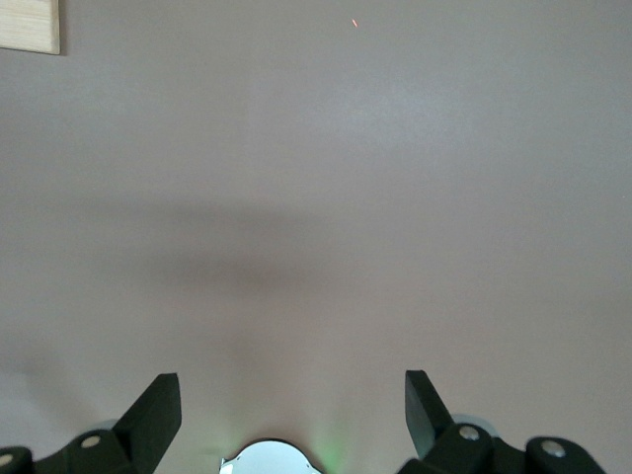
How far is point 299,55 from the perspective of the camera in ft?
1.768

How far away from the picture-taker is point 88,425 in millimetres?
685

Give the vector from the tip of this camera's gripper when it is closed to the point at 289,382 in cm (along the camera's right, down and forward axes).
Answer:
(-3.8, 18.8, 49.1)

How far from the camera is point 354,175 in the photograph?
574 millimetres

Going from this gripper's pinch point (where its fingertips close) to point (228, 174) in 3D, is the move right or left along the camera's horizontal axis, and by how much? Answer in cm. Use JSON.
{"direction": "left", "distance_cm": 12.5}

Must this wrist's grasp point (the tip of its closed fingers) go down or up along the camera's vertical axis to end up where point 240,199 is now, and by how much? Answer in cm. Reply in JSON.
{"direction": "up", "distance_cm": 11.9}

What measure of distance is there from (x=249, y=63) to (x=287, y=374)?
19.55 inches

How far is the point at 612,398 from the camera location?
2.119 feet

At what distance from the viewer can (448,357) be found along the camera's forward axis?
63.7cm

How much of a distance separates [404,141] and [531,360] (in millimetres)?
423

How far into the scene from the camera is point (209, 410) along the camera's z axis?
671 mm

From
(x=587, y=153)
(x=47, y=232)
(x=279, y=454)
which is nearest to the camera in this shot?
(x=587, y=153)

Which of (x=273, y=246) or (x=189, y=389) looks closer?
(x=273, y=246)

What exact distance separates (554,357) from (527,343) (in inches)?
2.16

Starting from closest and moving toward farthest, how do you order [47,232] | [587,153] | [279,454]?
[587,153] → [47,232] → [279,454]

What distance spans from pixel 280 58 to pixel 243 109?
3.49 inches

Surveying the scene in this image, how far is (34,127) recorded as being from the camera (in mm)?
571

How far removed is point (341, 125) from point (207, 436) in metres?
0.585

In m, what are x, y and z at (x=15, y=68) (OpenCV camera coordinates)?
(-0.442, -0.248, 0.553)

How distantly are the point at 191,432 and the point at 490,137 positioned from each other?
702 millimetres

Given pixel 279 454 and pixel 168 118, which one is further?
pixel 279 454

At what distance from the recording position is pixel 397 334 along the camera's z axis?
24.79 inches

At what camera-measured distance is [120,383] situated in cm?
66.4

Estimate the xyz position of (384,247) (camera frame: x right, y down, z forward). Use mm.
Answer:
(103, 14, 598)

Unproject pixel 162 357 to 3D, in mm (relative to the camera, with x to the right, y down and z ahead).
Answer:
(-267, 204, 650)

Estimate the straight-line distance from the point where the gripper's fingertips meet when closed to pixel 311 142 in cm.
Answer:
44.9

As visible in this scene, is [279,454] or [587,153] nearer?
[587,153]
